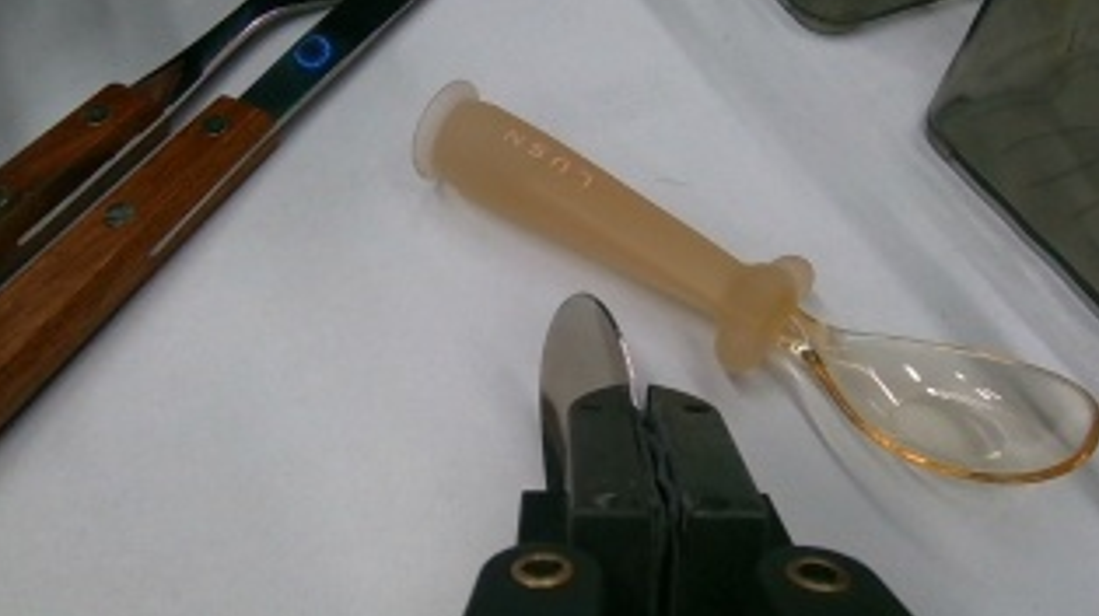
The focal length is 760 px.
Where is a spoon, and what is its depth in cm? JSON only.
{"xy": [974, 414], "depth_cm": 13.4}
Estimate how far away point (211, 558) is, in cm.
12.2
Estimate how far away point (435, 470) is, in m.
0.13
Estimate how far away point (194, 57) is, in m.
0.17
